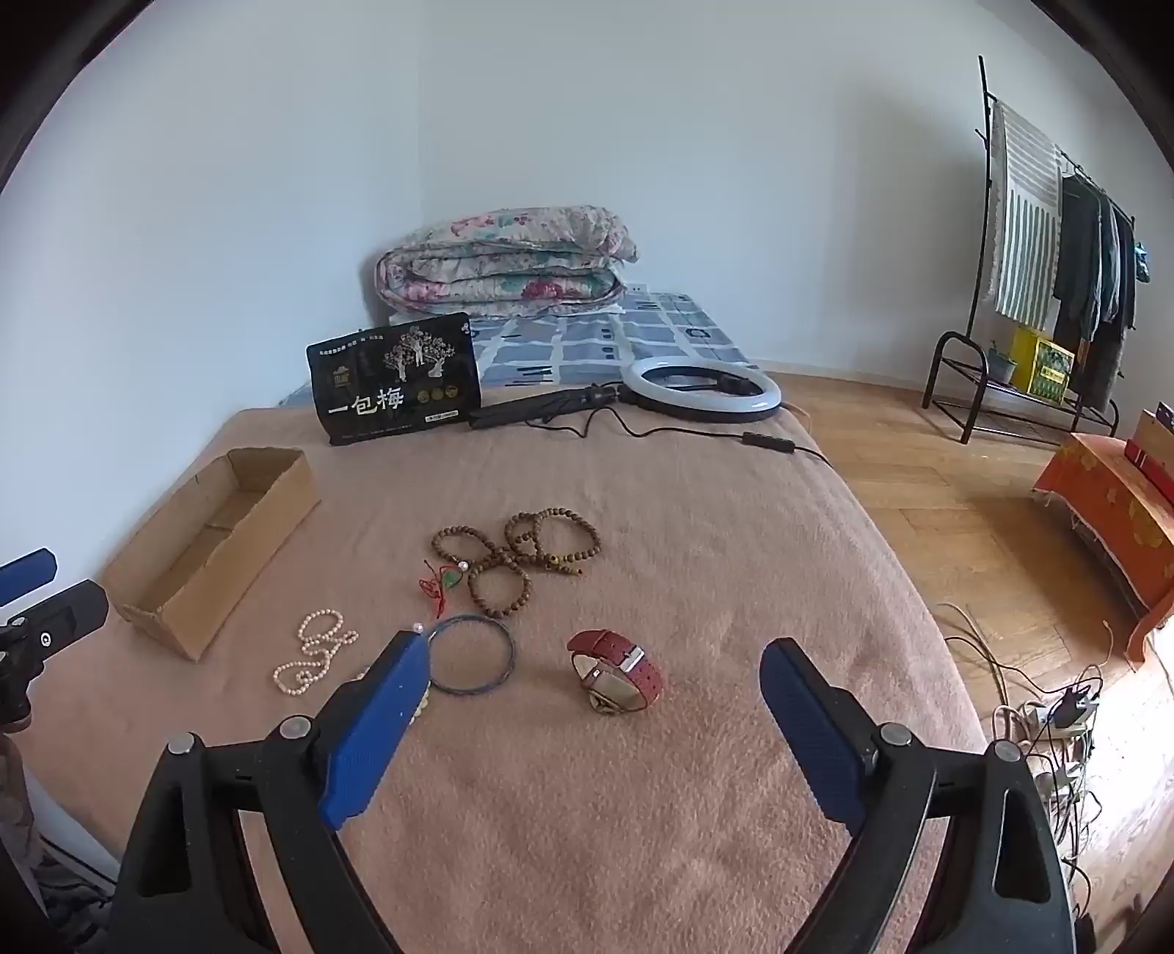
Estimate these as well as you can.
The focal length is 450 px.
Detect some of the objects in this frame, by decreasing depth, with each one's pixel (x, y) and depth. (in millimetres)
folded floral quilt: [534, 262], 1093 mm
white ring light: [734, 408], 580 mm
black snack bag: [421, 374], 558 mm
brown wooden bead necklace: [522, 530], 412 mm
white pearl necklace: [320, 649], 295 mm
red wristwatch: [618, 676], 246 mm

